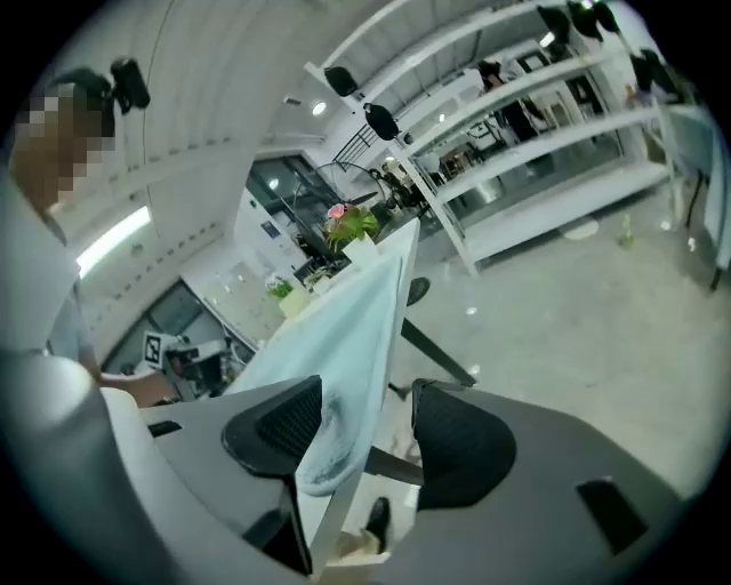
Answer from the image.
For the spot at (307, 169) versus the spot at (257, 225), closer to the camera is the spot at (257, 225).
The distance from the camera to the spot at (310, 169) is 5.78 m.
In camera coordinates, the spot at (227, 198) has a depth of 2.26 m.
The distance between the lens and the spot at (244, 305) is 2.48 m.
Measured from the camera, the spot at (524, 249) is 1.02 m away.
